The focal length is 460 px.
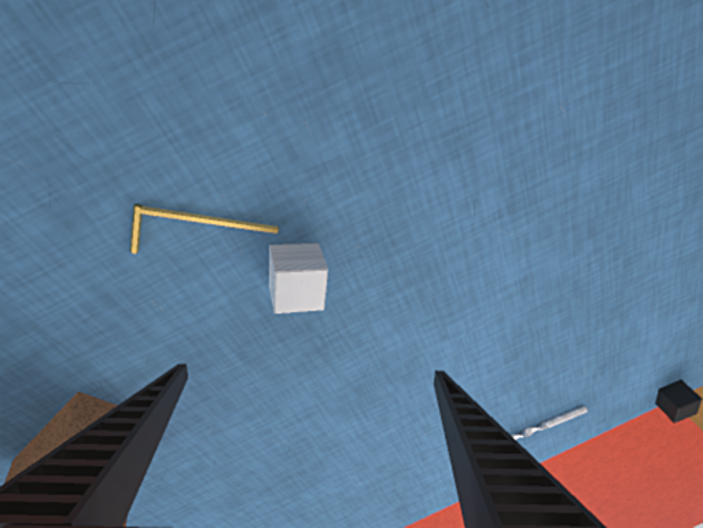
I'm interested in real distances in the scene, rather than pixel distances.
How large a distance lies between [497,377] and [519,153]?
0.622 feet

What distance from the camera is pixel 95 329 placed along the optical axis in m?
0.249

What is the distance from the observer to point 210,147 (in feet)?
0.695

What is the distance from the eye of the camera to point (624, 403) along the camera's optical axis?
0.444m

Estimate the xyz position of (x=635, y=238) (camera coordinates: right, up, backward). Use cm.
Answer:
(19.6, 1.8, -31.9)

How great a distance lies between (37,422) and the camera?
274mm

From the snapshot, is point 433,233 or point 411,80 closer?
point 411,80

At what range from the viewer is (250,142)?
21.5 centimetres

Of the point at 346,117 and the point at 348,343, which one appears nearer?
the point at 346,117

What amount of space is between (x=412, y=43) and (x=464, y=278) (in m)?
0.148

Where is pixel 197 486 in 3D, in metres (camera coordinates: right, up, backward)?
(-0.116, -0.167, -0.346)

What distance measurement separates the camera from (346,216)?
25.0 centimetres

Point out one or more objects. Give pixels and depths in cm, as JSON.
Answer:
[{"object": "hex key", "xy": [186, 216], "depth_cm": 22.3}, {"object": "block", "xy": [678, 400], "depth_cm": 43.0}, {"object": "cube", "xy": [297, 278], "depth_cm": 23.2}]

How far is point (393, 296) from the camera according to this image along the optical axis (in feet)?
0.956

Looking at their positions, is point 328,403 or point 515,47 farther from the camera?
point 328,403

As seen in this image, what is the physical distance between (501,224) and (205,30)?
19.2cm

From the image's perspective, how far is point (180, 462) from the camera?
327 mm

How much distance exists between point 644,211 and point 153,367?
0.329 metres
